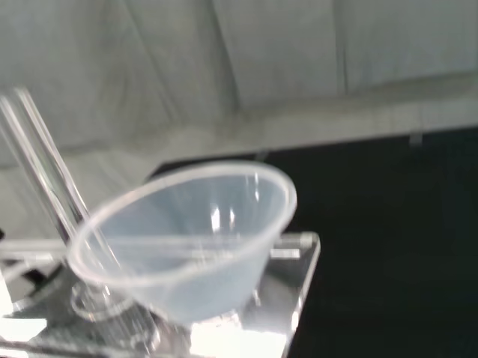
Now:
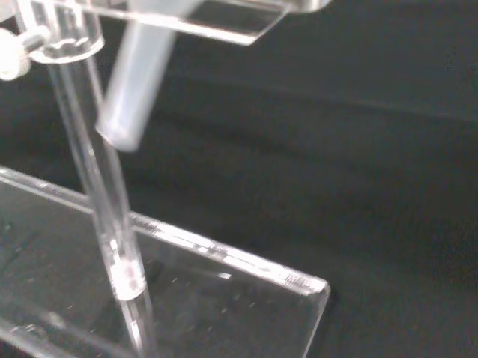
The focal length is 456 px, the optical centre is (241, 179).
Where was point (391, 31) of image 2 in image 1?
[403, 186]
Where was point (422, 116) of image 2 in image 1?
[447, 282]
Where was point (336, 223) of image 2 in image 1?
out of view
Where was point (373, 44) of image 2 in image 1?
[389, 206]
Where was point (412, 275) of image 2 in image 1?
out of view
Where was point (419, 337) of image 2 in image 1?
out of view
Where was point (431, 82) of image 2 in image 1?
[449, 239]
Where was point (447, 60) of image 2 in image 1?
[461, 209]
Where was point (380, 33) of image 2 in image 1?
[393, 191]
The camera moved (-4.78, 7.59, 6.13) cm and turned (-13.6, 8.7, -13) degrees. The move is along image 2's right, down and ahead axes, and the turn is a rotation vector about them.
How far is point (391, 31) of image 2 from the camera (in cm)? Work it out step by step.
Same point in image 1: (403, 186)
Lens distortion: small
Without the rotation = (403, 186) rotated by (13.6, -8.7, 13) degrees = (337, 107)
Shift in y = 107 − 31 = 76 px
Pixels from centre = 107 − 179 = -72 px
Depth = (focal length × move down − pixels from centre × move ahead) ÷ shift = (456 × 7.59 − (-72) × 6.13) ÷ 76 = (3461.04 − (-441.36)) ÷ 76 = 3902.4 ÷ 76 = 51.3 cm
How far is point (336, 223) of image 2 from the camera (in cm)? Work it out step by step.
Same point in image 1: out of view, so can't triangulate
Depth ≈ 29.7 cm
